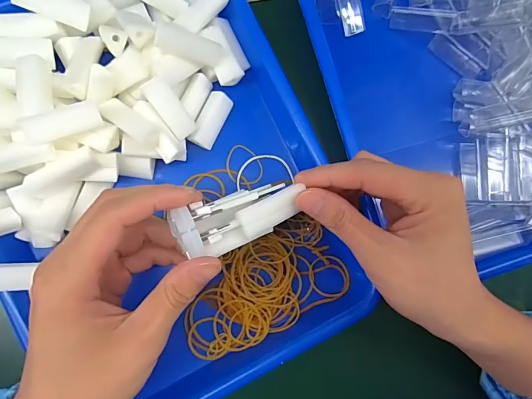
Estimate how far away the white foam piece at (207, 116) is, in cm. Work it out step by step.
Edges: (224, 93), (198, 146)
Real size ≈ 4.7 cm
Apparent size = √((224 − 198)² + (146 − 93)²) = 59 px
Focal length ≈ 370 px
Depth = focal length × real size / apparent size = 370 × 4.7 / 59 = 29.5 cm
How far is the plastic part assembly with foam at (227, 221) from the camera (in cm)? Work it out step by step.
Edges: (169, 226), (304, 189)
Real size ≈ 8.5 cm
Apparent size = √((304 − 169)² + (226 − 189)²) = 140 px
Depth = focal length × real size / apparent size = 370 × 8.5 / 140 = 22.5 cm
